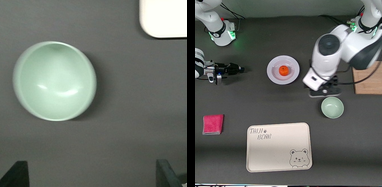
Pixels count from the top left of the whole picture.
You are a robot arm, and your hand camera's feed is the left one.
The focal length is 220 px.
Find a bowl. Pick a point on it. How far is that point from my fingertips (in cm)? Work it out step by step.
Where the fingertips would meet: at (93, 174), depth: about 16.4 cm
Bowl: at (54, 81), depth: about 41.6 cm
Ahead = object depth - fingertip depth = 41.6 - 16.4 = 25.2 cm
Right of the fingertips: about -8.8 cm
Down from the fingertips: about -8.1 cm
Distance = sqrt(ahead^2 + right^2 + down^2) = sqrt(25.2^2 + (-8.8)^2 + (-8.1)^2) = 27.9 cm
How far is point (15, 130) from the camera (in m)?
0.442
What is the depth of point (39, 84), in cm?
41.1
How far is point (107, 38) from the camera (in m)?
0.408
